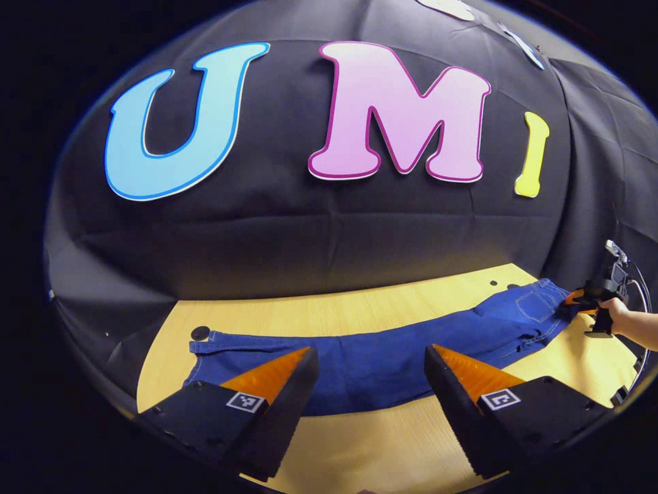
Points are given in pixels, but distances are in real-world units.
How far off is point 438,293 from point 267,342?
439 mm

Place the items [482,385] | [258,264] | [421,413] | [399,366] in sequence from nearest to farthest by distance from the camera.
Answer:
[482,385], [421,413], [399,366], [258,264]

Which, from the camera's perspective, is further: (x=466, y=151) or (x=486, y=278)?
(x=486, y=278)

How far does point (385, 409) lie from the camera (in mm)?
245

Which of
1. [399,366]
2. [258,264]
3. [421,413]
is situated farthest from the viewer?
[258,264]

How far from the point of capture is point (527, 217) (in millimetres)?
468

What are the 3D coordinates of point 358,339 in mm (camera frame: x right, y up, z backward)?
(52, -207, -396)

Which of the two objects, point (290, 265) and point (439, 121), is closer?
point (439, 121)

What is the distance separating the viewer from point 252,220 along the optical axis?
1.196 ft

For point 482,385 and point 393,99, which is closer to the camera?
point 482,385

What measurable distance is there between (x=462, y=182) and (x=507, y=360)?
1.439 ft

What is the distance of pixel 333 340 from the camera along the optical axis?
0.40 meters

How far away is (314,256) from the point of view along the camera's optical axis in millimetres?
441

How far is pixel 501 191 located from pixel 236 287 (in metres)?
0.70

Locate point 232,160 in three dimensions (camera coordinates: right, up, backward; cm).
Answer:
(-15.7, 15.0, -29.7)

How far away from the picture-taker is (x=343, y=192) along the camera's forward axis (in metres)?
0.36

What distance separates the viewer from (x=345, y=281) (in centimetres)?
50.5

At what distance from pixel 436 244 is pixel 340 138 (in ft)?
1.15

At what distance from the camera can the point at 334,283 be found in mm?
502

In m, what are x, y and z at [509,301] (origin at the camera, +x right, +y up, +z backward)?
(0.459, -0.164, -0.409)

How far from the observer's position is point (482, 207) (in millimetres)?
427

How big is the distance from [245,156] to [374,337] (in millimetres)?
437

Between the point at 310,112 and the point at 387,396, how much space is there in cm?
51.9
